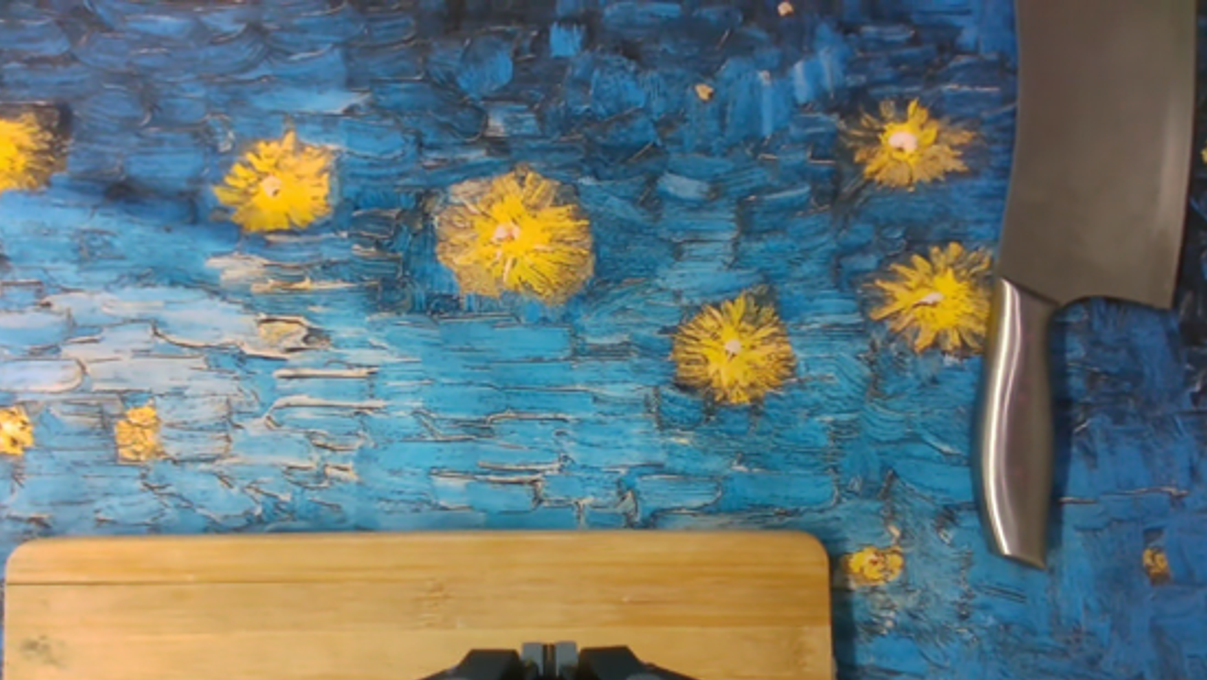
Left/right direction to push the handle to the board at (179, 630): left.
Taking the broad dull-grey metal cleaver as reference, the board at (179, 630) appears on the left side in the photo.
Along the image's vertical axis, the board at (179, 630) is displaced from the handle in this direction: down.
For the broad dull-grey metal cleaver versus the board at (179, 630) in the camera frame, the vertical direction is up.
